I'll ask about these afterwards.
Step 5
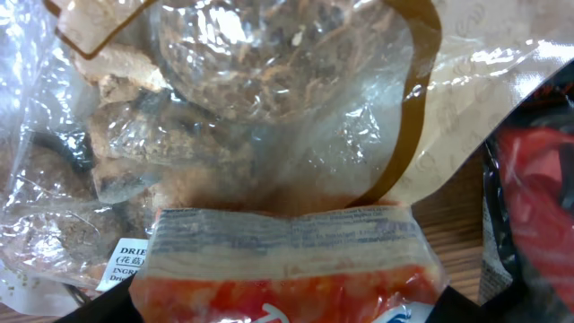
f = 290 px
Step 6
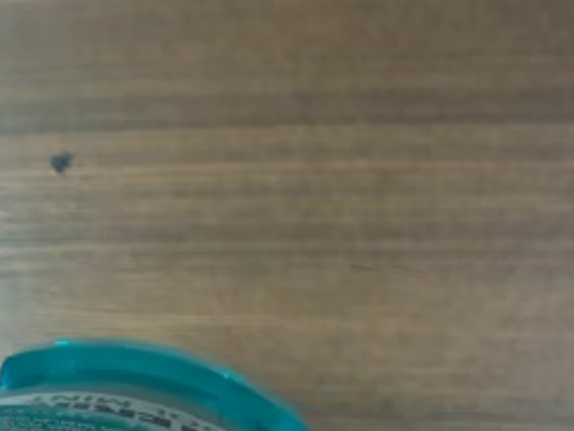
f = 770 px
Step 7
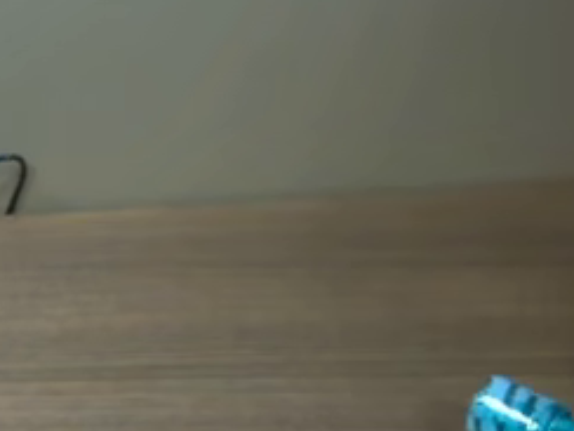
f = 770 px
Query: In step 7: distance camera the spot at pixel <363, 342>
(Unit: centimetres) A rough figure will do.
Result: 45 cm.
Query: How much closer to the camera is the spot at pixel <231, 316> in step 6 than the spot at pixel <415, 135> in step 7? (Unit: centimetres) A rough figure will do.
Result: 37 cm.
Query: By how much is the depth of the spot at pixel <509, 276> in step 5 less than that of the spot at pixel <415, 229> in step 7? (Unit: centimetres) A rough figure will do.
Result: 47 cm.
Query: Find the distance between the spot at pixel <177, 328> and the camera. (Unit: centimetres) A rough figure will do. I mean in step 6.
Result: 27 cm.
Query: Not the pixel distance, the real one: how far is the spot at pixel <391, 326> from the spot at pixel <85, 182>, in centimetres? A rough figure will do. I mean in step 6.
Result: 12 cm.
